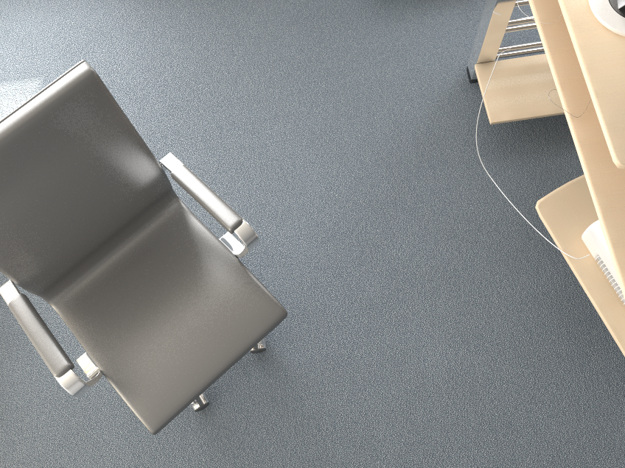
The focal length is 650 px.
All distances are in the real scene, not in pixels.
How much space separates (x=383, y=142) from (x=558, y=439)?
1.25 metres

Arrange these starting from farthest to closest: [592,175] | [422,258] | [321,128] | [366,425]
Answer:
[321,128] > [422,258] > [366,425] > [592,175]

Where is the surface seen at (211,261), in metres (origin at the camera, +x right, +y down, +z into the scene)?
(-0.29, 0.08, 1.87)

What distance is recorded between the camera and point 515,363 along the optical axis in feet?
7.38

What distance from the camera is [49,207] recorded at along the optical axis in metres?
1.61

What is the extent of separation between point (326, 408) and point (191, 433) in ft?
1.54

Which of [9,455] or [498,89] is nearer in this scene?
[9,455]

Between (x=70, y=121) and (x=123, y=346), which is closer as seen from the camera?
(x=70, y=121)

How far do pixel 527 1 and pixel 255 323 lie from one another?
147cm

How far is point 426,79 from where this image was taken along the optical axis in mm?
2682

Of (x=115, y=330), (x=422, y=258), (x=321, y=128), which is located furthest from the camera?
(x=321, y=128)

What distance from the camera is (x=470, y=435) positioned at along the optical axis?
7.12 feet

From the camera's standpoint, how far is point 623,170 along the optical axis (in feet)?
5.58

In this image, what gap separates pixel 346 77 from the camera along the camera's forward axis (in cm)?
270

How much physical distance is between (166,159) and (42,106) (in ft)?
1.30

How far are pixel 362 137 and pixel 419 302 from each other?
0.71 m

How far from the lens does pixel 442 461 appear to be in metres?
2.14

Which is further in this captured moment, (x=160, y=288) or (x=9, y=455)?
(x=9, y=455)

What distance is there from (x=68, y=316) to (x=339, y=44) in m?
1.59

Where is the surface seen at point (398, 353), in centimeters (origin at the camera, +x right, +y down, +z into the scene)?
(30, 42, 228)

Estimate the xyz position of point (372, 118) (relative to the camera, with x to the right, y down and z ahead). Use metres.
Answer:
(0.24, -0.46, 2.63)

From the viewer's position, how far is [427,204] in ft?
8.15

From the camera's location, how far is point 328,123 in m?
2.63
